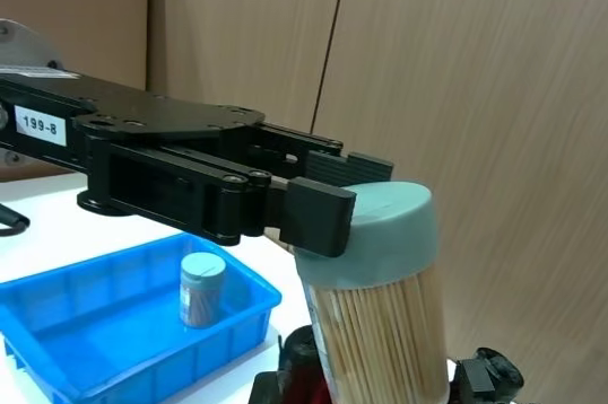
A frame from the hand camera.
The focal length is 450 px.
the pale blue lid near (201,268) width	4.6 cm
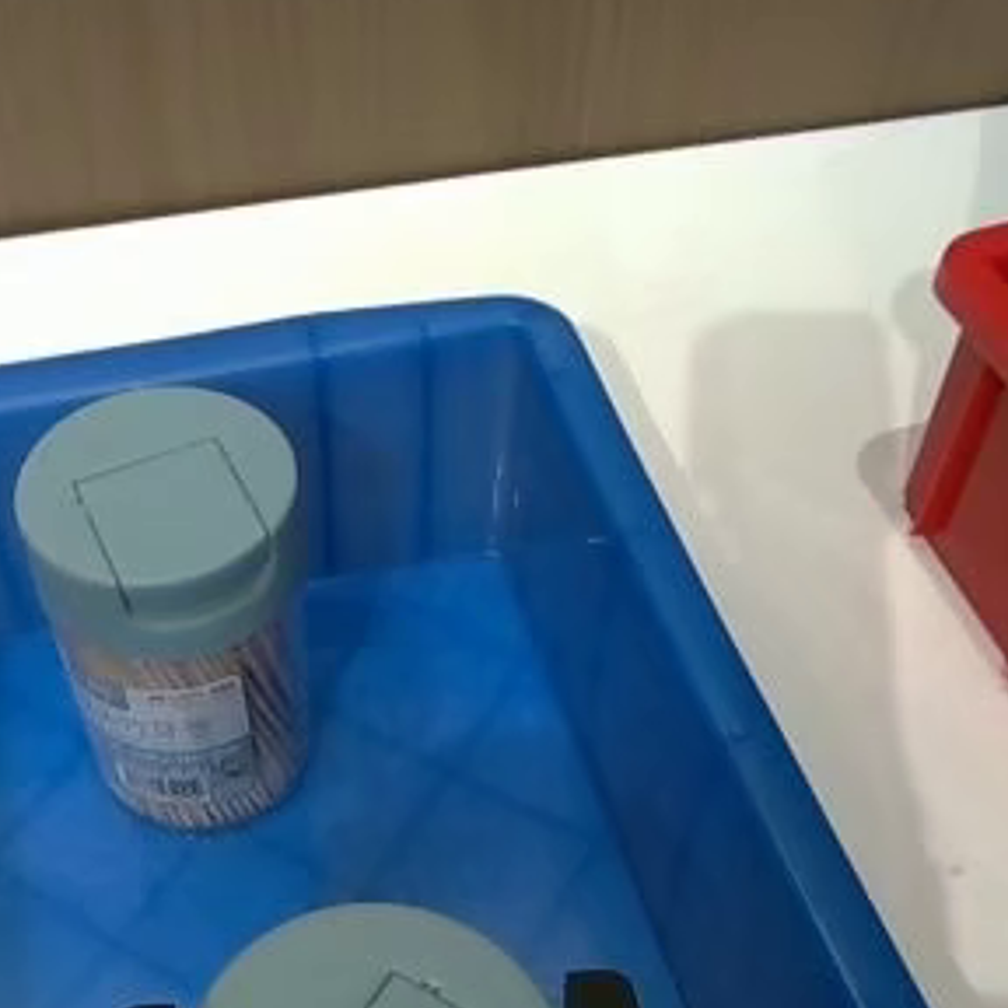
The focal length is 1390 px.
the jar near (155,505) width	4.1 cm
